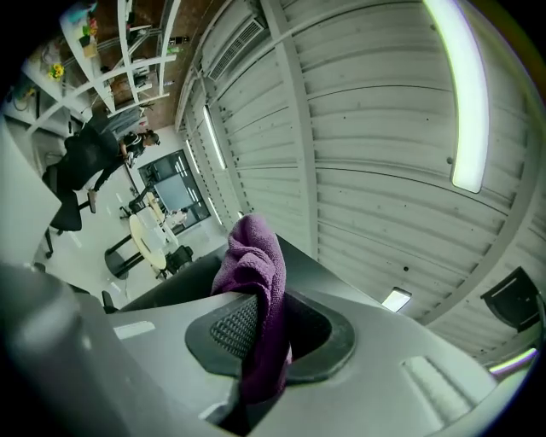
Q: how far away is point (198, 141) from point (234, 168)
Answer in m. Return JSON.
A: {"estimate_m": 2.14}
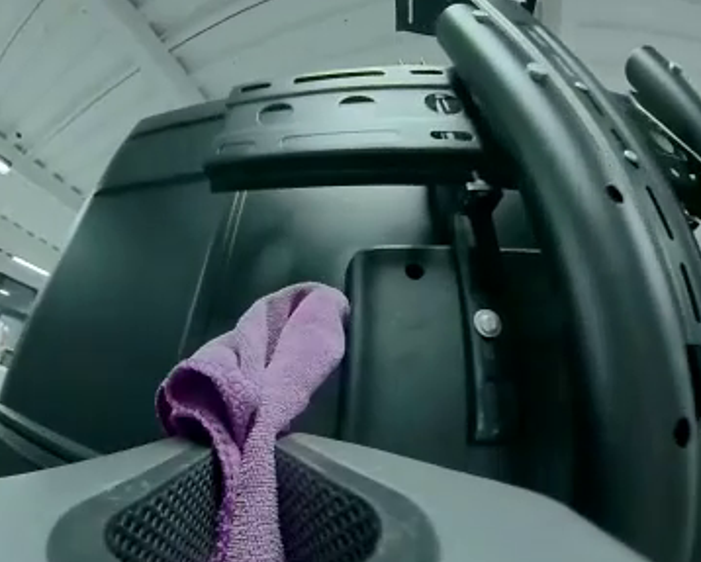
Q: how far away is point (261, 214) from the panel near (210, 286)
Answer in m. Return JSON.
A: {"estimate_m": 0.09}
